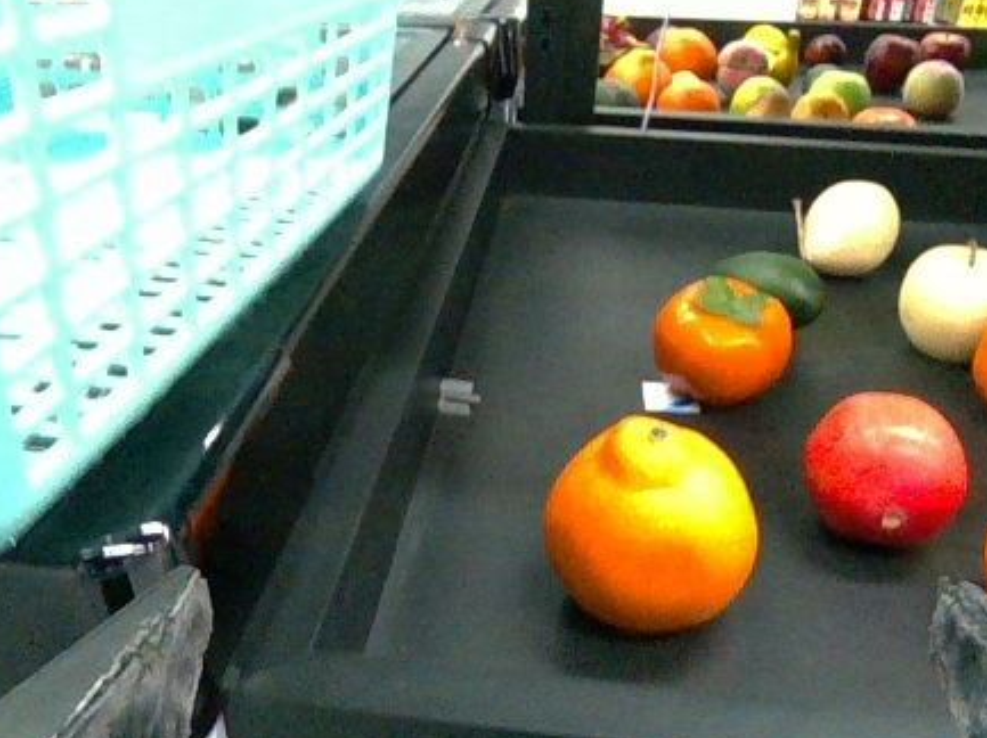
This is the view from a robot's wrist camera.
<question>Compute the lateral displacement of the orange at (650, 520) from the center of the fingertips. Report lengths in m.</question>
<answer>Right 0.061 meters</answer>
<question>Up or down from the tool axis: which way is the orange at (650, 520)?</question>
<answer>Down</answer>
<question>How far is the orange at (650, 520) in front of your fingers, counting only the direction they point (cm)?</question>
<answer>About 23.8 centimeters</answer>
